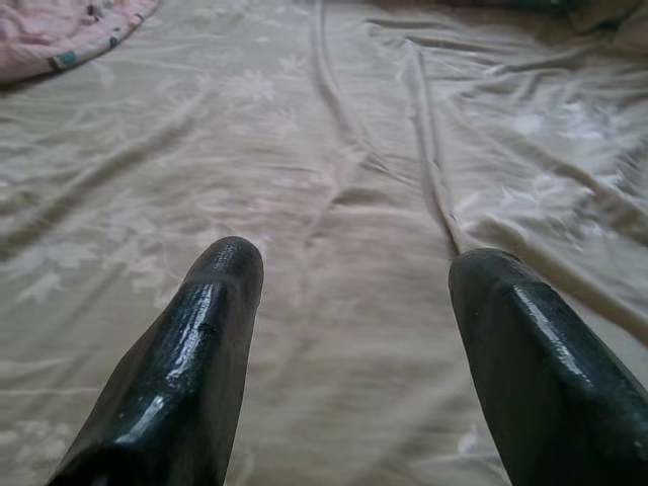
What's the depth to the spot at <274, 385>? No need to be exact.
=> 29 centimetres
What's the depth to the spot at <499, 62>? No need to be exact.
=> 68 centimetres
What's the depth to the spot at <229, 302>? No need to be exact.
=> 7 centimetres
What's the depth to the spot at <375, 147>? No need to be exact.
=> 49 centimetres
